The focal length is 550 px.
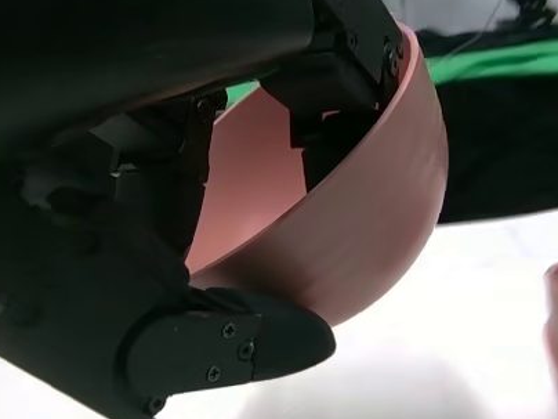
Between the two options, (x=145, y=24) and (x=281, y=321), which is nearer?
(x=145, y=24)

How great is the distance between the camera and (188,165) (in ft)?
0.479

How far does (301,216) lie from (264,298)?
0.067ft

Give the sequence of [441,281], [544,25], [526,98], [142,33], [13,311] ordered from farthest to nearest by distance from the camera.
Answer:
[544,25]
[526,98]
[441,281]
[13,311]
[142,33]

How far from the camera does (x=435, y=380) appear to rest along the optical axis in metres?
0.279

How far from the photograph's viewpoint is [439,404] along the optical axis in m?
0.261

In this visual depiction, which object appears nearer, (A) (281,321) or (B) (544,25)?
(A) (281,321)

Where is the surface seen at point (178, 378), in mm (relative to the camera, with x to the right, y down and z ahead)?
(-19, 33, 110)

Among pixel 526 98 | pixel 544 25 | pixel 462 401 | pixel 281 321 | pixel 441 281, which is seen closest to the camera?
pixel 281 321

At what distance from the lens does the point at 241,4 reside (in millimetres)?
78

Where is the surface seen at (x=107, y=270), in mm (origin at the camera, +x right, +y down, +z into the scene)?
(-29, 10, 97)

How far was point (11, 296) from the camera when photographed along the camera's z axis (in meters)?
0.089

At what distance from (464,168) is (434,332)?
1.869ft

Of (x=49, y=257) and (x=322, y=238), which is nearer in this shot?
(x=49, y=257)

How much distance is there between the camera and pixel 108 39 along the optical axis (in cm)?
6.5

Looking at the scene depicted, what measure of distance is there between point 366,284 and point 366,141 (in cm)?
4.0

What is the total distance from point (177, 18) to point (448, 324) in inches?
11.79

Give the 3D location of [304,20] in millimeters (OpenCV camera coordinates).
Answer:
(4, -31, 88)

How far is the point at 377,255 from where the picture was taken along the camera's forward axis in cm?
14.2

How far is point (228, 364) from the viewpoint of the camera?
0.116 m

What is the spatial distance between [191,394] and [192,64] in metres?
0.257

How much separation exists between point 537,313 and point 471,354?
64 millimetres

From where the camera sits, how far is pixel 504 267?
394 millimetres
